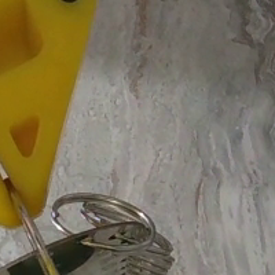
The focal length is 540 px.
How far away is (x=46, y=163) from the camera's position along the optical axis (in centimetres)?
8.7

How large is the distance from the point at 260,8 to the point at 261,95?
7.7 centimetres

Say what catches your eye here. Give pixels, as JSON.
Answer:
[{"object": "keyring", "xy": [103, 220]}]

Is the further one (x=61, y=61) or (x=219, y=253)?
(x=219, y=253)

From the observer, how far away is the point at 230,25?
0.426 m

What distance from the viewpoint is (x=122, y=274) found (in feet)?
0.388

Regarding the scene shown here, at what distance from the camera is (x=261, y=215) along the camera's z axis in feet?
1.195

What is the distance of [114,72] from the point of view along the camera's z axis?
15.78 inches

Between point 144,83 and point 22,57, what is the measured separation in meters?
0.308

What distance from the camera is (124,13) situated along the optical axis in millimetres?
424

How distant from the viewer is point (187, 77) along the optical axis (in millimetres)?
404

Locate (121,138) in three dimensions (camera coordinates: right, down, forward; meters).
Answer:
(-0.012, 0.001, 0.379)

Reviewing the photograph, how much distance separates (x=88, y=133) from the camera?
1.242ft

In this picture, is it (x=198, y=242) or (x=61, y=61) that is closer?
(x=61, y=61)

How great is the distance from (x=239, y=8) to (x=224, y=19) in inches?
0.65

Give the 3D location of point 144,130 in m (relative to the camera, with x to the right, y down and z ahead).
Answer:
(0.004, -0.005, 0.383)

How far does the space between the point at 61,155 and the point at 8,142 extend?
289 millimetres
